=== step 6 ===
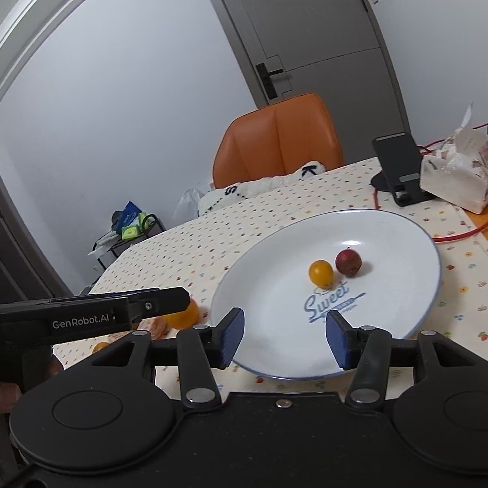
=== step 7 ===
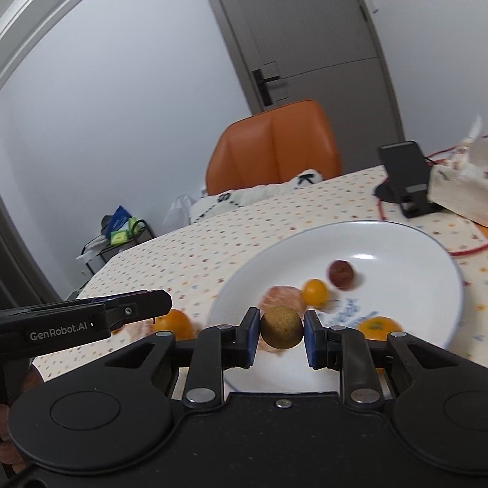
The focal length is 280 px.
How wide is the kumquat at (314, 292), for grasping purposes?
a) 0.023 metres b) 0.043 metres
a) 0.023 metres
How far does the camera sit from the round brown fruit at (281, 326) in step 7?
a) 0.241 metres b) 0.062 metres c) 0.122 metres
c) 0.122 metres
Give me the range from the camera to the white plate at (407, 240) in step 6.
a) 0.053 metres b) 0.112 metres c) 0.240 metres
c) 0.240 metres
